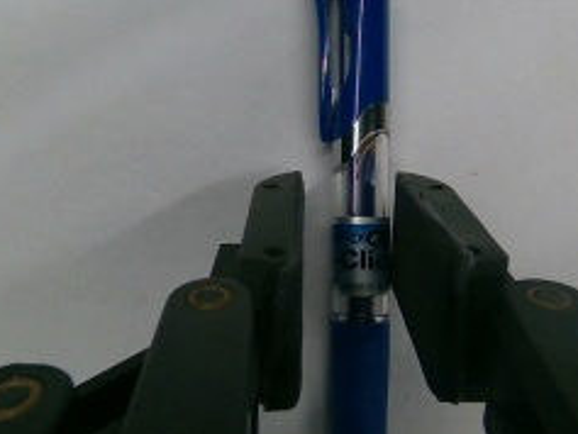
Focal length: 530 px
How far back from the lens is pixel (386, 279)?
9.7 centimetres
From where this photo was taken, how far away is pixel (152, 86)?
11.1 centimetres
how far between pixel (418, 49) and pixel (386, 279)
5.1 centimetres
How far off is pixel (152, 86) from pixel (464, 25)?
6.9 centimetres
is pixel (554, 1) closer than 7 centimetres to the camera
Return a boolean.
False
Please compute the straight-line distance between pixel (479, 342) and pixel (28, 71).
10.1 centimetres
